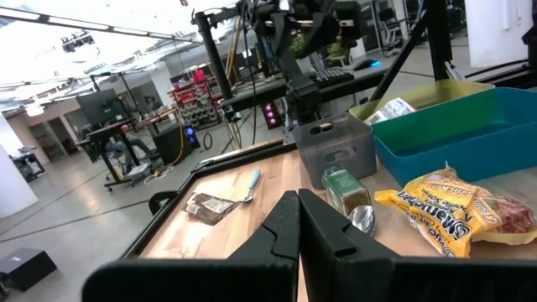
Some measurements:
(1) If the hand keeps moving straight where it points, how far until the fingertips are level with the snack packet at [457, 214]?
Solution: Roughly 13.5 centimetres ahead of the tips.
(2) To center the gripper on the snack packet at [457, 214], go left or right?
Solution: I'm going with right.
